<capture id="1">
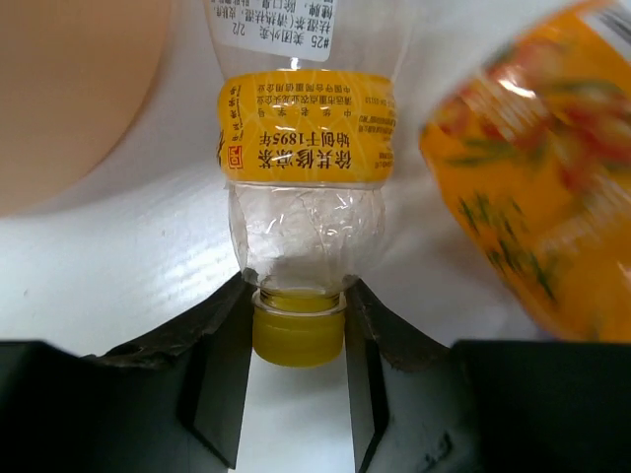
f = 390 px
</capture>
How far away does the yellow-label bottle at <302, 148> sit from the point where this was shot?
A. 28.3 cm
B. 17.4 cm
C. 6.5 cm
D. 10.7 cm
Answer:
D
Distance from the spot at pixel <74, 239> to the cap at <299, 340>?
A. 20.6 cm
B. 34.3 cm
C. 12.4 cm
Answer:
C
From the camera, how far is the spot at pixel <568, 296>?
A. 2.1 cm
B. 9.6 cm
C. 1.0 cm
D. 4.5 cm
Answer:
B
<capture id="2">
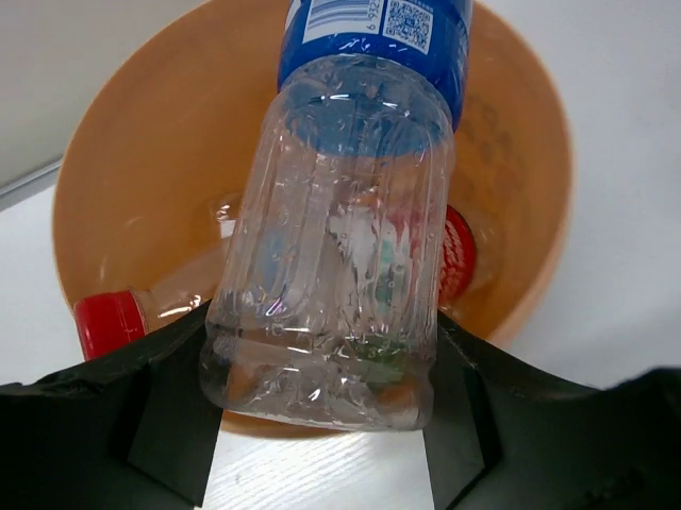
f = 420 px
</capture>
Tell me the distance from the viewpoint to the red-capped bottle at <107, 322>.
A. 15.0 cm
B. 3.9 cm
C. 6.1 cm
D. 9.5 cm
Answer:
A
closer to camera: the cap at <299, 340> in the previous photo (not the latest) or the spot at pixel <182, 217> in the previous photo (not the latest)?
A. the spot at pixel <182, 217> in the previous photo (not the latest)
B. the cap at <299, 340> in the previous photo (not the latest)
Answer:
B
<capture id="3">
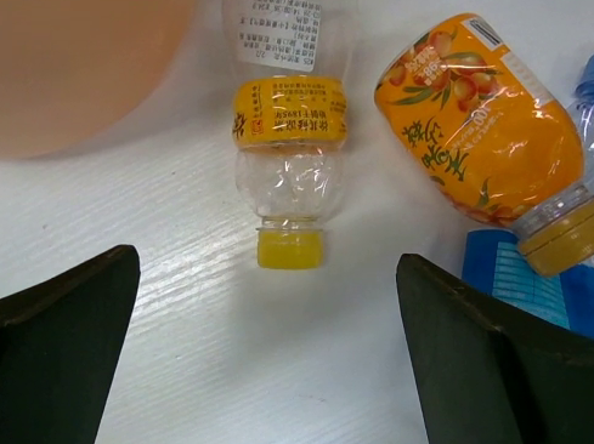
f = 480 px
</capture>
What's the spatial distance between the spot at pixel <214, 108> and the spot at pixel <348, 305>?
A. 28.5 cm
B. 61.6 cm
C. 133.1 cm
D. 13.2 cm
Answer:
D
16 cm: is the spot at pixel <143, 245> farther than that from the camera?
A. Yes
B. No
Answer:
A
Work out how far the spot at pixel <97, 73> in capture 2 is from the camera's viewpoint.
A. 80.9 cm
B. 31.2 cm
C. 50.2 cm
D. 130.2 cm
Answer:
C
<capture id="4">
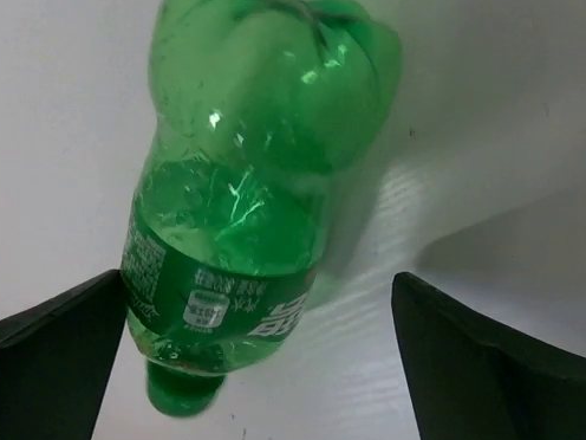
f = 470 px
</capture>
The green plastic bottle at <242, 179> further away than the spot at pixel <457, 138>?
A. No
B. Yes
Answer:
A
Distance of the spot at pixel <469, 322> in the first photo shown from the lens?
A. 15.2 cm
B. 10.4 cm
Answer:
A
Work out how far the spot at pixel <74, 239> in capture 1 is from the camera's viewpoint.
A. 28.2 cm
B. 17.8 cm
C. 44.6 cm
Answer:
B
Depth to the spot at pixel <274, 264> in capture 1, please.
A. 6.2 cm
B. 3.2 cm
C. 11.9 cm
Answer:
C
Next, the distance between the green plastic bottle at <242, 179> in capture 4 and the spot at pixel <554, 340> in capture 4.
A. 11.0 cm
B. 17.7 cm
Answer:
A
